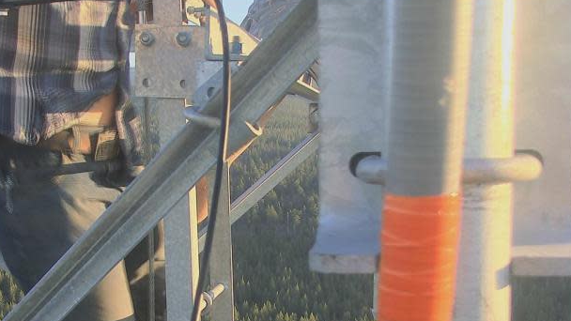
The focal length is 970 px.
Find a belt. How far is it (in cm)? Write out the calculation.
Position in the image: (84, 142)
Endpoints: (38, 143), (118, 143)
Apparent span = 118 - 38 = 80 px
True span ≈ 17.6 cm
Distance from the camera = focal length * true span / apparent span = 970 * 17.6 / 80 = 213.4 cm
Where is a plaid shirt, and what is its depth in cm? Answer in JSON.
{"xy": [26, 69], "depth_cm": 201.0}
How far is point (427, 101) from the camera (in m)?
1.106
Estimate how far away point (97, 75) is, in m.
2.087
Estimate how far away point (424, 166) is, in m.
1.120
